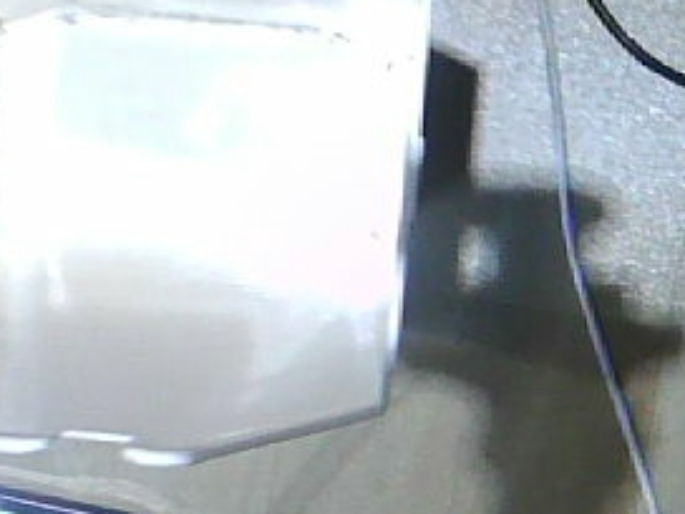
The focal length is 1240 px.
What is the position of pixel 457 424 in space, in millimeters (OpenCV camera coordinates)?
(78, 113, 835)

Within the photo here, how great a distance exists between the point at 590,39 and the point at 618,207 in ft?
0.364

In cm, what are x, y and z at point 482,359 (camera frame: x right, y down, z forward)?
(9.4, 6.9, 83.2)

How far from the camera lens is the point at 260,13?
29.77 inches

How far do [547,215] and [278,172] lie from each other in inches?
7.06

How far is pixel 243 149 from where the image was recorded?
2.662ft

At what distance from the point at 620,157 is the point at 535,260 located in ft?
0.286

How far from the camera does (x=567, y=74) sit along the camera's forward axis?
32.16 inches

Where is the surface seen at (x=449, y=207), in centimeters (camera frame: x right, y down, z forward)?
(7.1, -3.2, 82.6)

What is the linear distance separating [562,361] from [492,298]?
0.209 feet

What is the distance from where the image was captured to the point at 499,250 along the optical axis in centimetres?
82.2

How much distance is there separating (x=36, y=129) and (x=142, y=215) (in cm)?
8.7

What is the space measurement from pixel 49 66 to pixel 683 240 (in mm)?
428

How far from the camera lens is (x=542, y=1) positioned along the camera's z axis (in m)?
0.814

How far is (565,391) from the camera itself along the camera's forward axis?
0.830m

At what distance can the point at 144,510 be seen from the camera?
86.0 cm

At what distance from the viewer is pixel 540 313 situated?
2.719 feet

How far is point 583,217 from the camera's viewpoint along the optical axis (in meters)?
0.822
